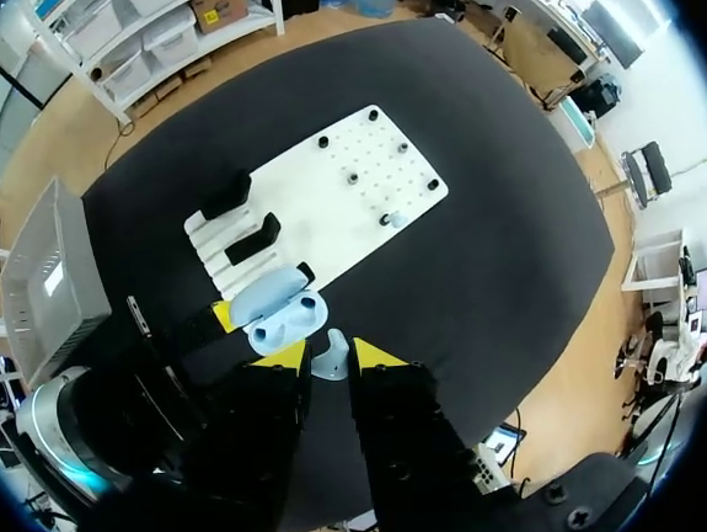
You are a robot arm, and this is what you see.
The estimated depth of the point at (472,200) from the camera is 0.32 m.
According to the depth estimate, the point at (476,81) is 0.34 m from the camera.
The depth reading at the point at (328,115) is 0.30 m.
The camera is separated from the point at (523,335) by 0.31 m.
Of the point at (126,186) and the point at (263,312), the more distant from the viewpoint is the point at (126,186).
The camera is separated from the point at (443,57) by 0.34 m.
